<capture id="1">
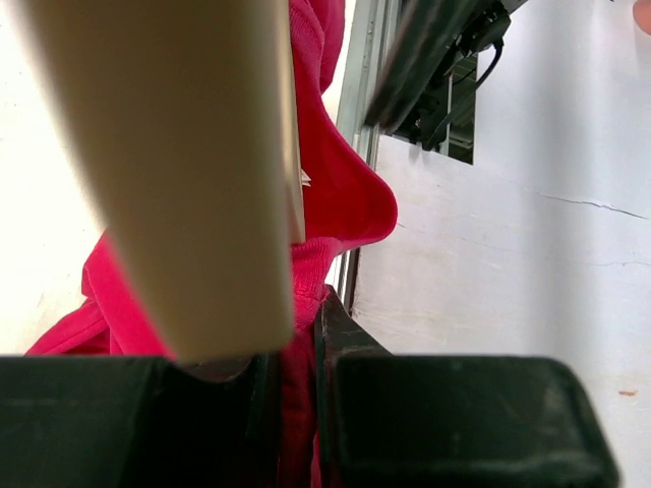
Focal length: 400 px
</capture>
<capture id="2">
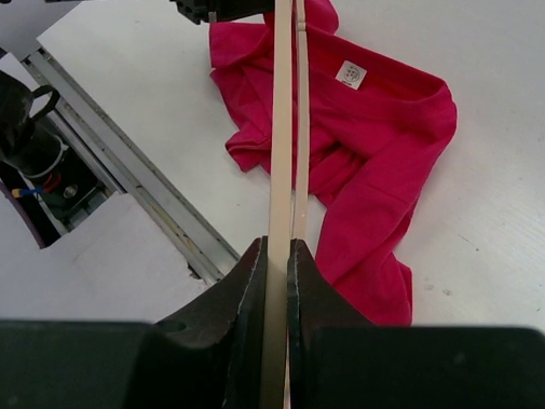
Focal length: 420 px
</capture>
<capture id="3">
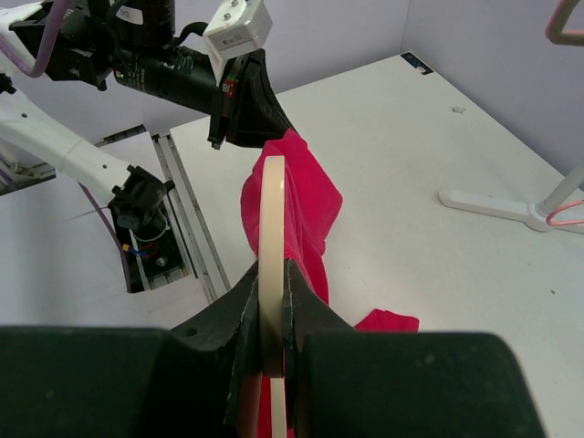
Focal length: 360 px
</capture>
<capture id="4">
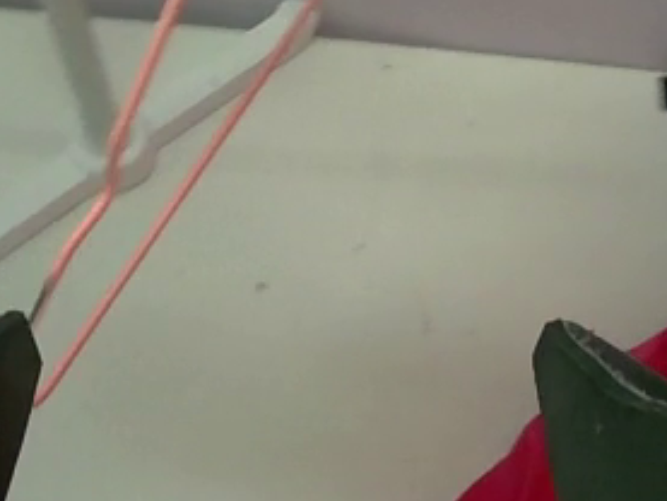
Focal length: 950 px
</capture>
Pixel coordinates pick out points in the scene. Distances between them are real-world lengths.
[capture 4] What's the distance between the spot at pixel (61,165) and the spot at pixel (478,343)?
30.8 cm.
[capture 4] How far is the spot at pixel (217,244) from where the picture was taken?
64.5 cm.
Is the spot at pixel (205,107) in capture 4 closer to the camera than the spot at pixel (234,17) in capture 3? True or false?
False.
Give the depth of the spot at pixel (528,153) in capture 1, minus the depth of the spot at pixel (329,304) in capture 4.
-13.1 cm.
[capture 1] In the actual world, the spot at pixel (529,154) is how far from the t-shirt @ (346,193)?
40.2 cm.
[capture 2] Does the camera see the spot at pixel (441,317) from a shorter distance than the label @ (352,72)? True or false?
True.
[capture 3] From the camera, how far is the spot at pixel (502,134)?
79.9 cm.
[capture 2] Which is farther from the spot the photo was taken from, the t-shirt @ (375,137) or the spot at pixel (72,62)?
The spot at pixel (72,62).
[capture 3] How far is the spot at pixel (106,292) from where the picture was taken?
62.9 cm.
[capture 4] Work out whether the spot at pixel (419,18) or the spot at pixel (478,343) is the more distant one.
The spot at pixel (419,18).
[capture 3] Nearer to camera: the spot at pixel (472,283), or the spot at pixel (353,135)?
The spot at pixel (472,283).
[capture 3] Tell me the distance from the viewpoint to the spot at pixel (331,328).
7.8 cm.
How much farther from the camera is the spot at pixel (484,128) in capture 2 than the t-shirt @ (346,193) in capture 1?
22.7 cm.
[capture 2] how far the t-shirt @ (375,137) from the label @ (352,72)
6.9 cm.
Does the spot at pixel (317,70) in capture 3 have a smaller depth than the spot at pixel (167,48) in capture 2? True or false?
False.
